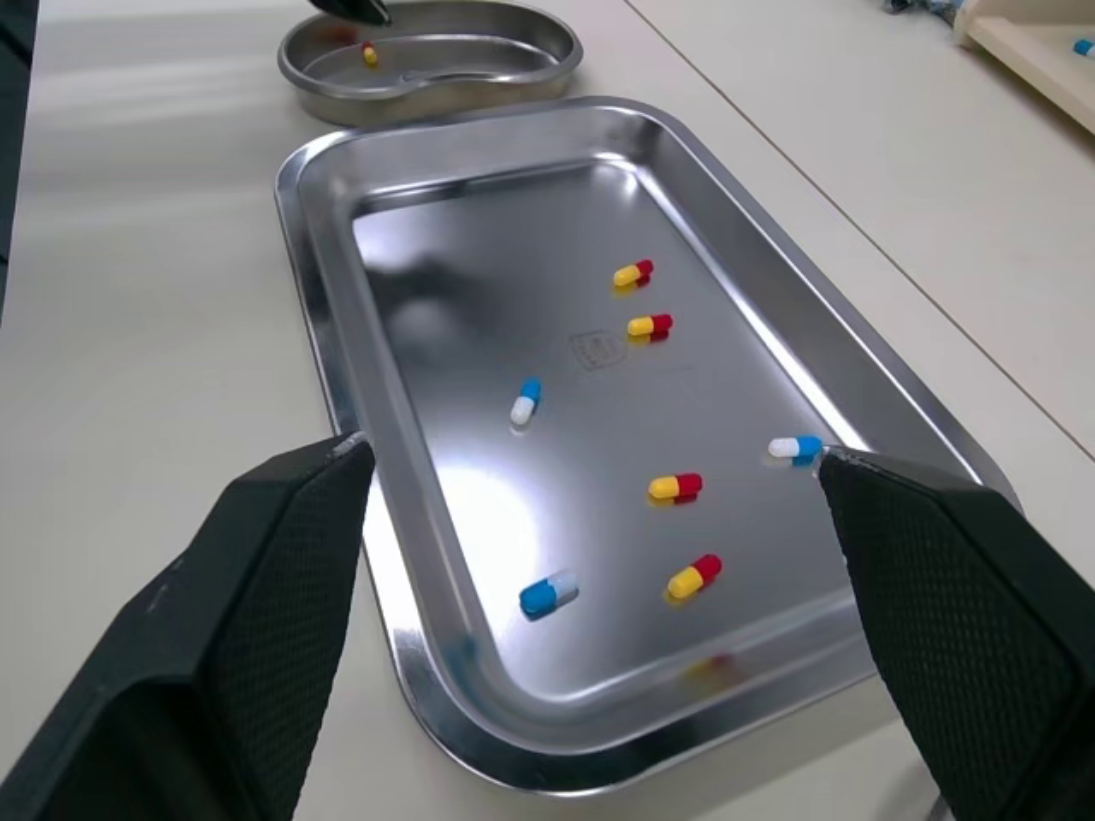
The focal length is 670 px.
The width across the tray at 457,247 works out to 8 in.
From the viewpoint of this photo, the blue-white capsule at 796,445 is 10 in away.
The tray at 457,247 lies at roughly 12 in from the camera.
